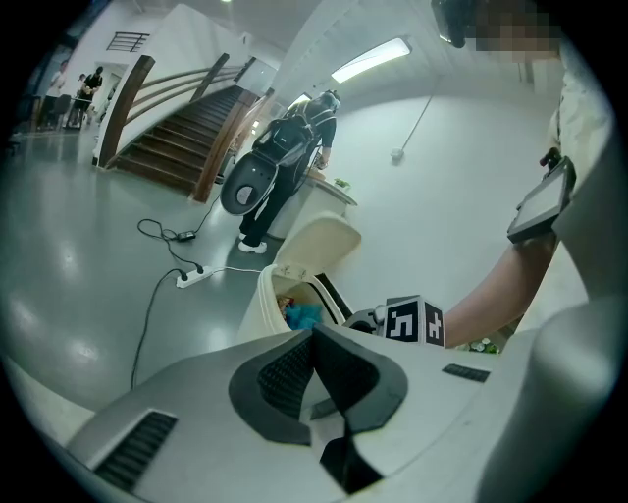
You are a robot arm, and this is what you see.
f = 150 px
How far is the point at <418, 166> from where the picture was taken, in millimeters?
926 millimeters.
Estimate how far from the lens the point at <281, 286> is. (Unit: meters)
It's roughly 0.496 meters from the lens.
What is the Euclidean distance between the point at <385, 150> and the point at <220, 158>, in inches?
It's about 68.5 inches.
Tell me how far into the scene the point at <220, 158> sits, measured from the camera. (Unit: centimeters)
About 131.9 centimeters from the camera.
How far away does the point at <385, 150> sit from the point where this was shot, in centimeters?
It's 122.0 centimeters away.
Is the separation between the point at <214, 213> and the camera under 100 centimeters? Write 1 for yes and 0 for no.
0
